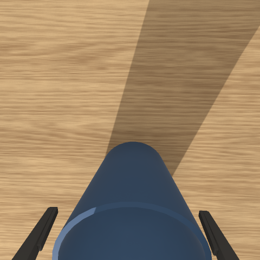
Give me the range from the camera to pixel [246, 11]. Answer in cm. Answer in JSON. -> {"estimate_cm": 15.7}
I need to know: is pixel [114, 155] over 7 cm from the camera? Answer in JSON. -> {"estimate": true}
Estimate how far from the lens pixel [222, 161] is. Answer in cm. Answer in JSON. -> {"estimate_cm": 19.8}
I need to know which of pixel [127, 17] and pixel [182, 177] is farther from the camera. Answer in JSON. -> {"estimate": "pixel [182, 177]"}
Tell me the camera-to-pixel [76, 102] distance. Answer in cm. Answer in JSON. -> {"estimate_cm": 18.2}
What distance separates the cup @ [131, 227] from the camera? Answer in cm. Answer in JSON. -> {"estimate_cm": 17.6}
